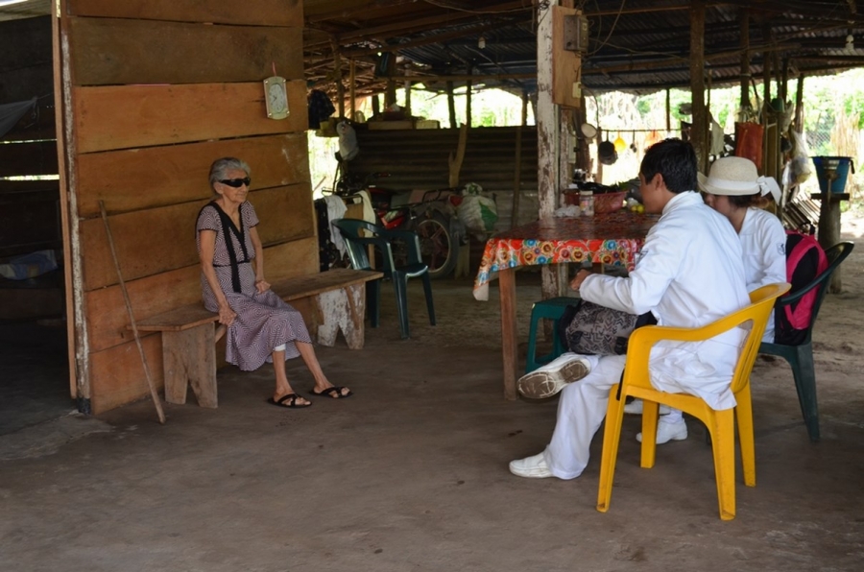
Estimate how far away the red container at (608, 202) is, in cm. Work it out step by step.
Edges: (594, 203), (624, 200)
Real size ≈ 20.0 cm
Size in pixels = sqrt((624 - 594)^2 + (203 - 200)^2) = 30 px
Focal length ≈ 970 px
Depth = focal length * real size / size in pixels = 970 * 20.0 / 30 = 646.7 cm
